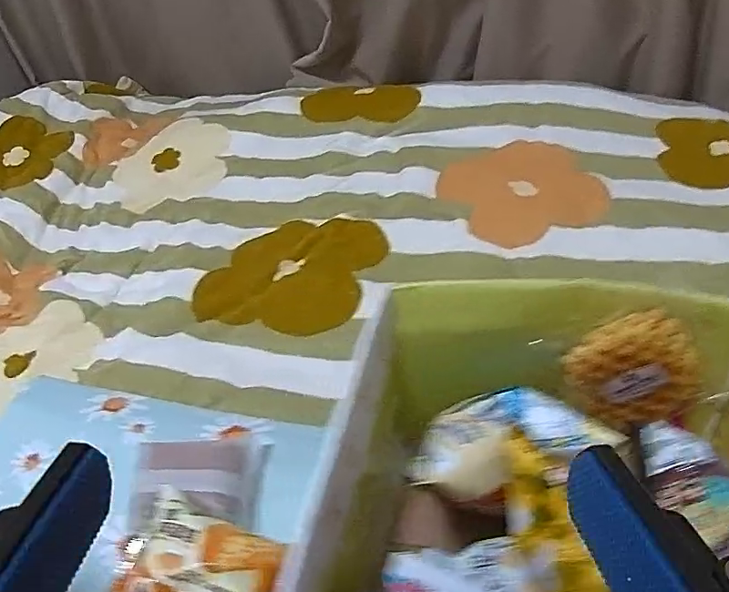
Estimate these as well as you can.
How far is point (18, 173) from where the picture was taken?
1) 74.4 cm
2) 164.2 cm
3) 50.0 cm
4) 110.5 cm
4
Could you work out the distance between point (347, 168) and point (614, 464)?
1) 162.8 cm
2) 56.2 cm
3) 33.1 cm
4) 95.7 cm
4
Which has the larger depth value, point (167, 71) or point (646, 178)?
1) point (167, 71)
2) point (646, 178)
1
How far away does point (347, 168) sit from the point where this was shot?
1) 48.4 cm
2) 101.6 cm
2
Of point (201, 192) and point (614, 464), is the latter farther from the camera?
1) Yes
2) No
2
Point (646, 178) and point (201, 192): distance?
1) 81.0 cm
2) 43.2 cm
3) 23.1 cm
1
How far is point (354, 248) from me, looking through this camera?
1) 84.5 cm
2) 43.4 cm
1
